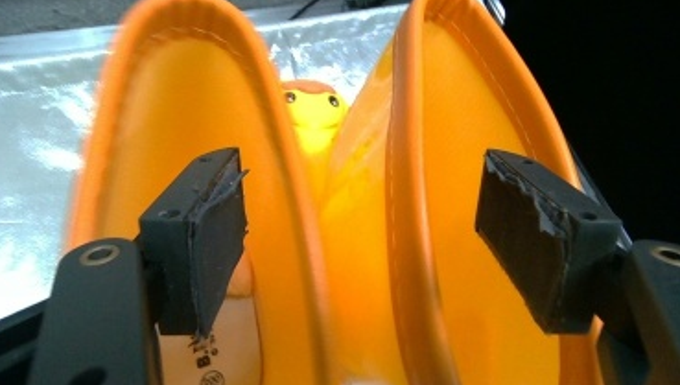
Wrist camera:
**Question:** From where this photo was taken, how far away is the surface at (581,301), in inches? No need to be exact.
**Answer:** 3 in.

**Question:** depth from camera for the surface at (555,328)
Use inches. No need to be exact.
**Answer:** 3 in.

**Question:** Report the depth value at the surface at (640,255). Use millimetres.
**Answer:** 69 mm.

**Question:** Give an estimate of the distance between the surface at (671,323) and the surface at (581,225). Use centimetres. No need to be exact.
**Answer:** 2 cm.

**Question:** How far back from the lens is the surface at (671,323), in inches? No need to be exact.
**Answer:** 2 in.

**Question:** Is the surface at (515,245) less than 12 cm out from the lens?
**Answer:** Yes.

